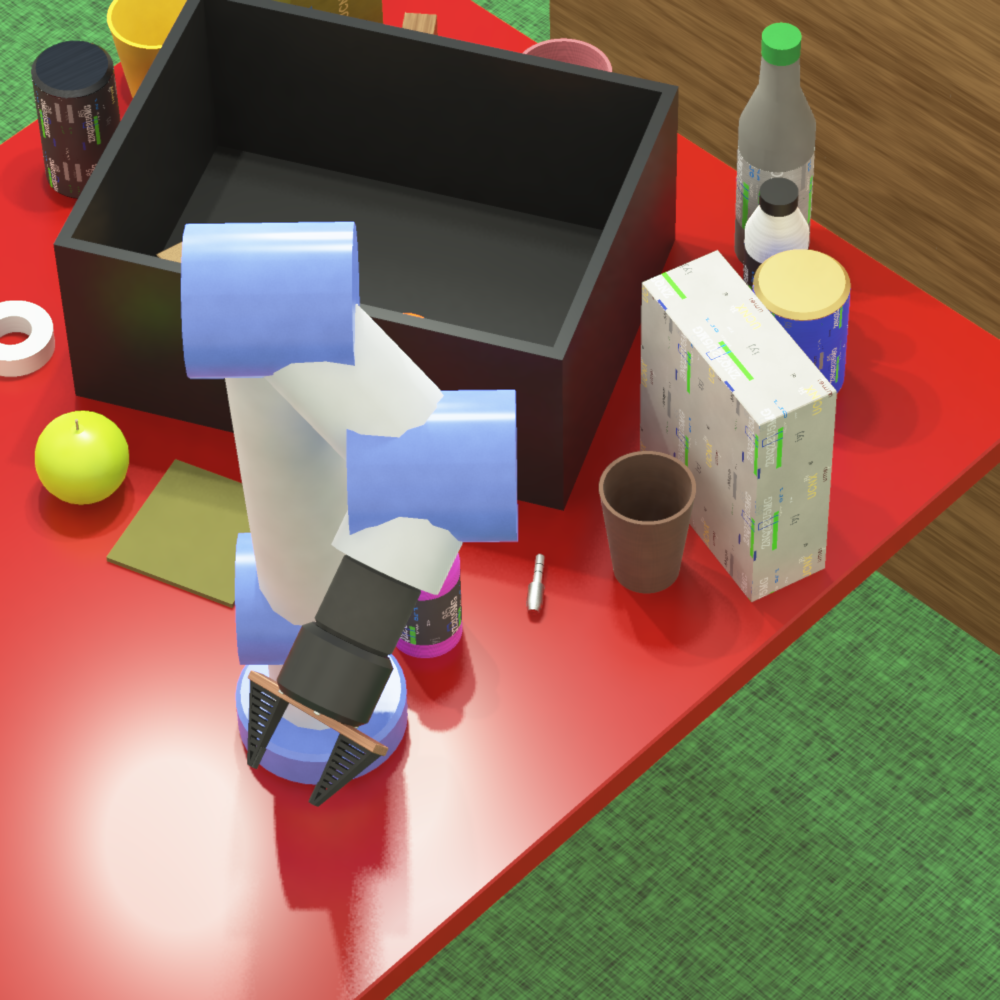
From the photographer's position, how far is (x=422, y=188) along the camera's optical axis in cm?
328.7

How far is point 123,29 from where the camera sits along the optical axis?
3.34m

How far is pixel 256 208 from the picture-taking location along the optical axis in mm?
3279

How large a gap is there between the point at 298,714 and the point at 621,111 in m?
0.58

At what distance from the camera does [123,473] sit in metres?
3.06

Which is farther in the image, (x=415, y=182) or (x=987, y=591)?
(x=987, y=591)

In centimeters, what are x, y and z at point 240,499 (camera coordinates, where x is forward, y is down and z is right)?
(307.6, 0.0, -19.8)

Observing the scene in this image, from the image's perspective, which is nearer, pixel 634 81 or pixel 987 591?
pixel 634 81

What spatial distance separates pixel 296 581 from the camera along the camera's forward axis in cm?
273.0

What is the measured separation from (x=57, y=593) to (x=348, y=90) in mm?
494

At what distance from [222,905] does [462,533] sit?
49.0 cm

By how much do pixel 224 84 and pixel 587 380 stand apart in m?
0.44

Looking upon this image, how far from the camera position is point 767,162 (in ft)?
10.27

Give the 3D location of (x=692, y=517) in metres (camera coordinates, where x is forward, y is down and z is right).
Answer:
(3.046, 0.013, 0.145)

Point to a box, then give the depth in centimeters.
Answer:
(738, 422), 288.9 centimeters

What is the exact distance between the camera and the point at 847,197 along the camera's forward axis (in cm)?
371.3

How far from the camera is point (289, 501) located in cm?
262.2

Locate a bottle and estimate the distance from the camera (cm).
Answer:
(775,130), 311.1 cm

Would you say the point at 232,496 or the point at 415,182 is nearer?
the point at 232,496
